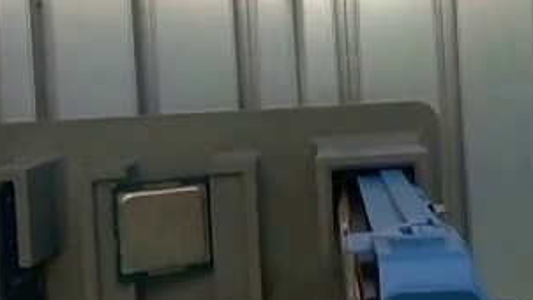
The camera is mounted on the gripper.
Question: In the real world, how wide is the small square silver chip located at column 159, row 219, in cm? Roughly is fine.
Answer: 3cm

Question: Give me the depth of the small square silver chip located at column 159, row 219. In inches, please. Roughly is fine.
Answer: 10in

